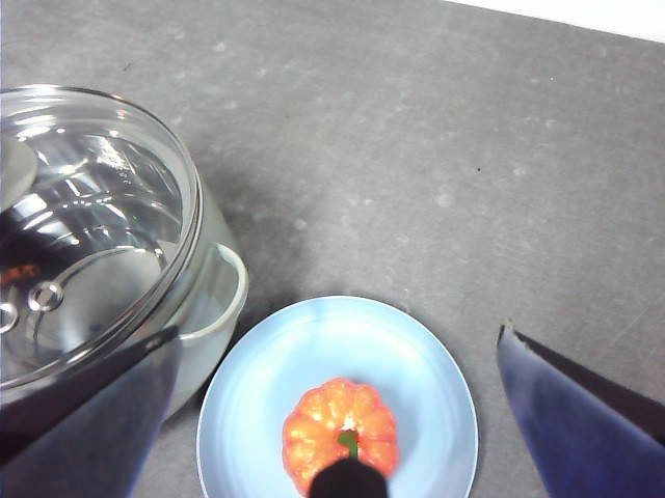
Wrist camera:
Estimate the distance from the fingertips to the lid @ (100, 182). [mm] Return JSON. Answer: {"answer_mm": 304}
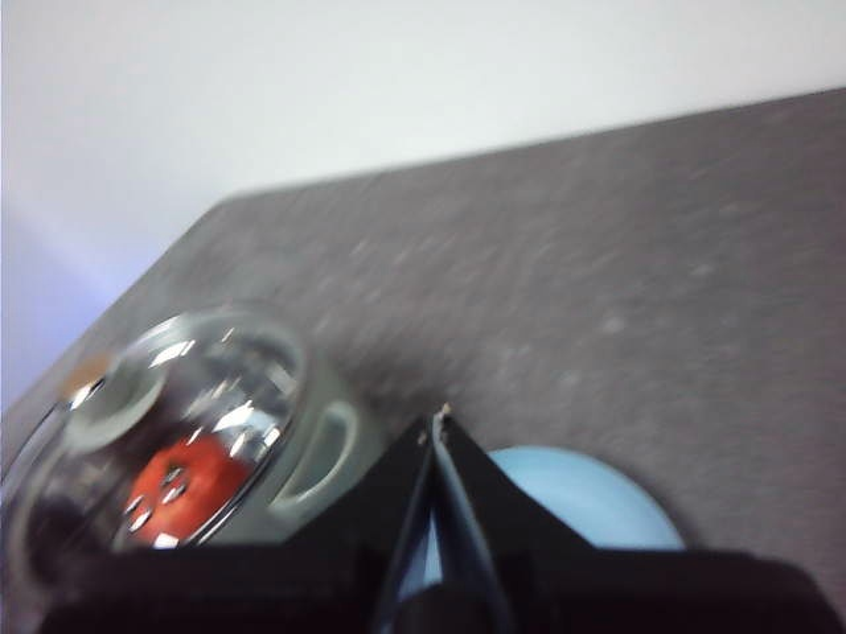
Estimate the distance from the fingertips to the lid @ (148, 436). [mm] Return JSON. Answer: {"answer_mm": 396}
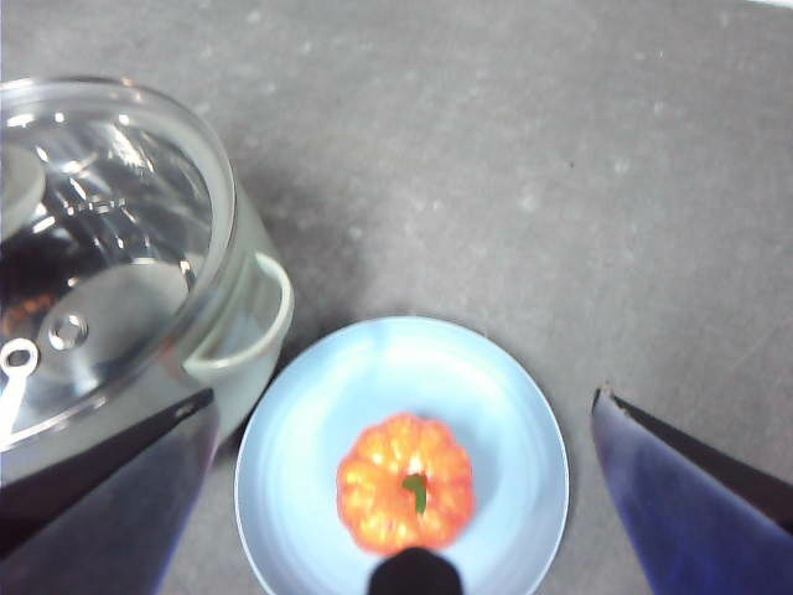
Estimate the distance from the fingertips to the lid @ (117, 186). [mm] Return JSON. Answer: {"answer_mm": 308}
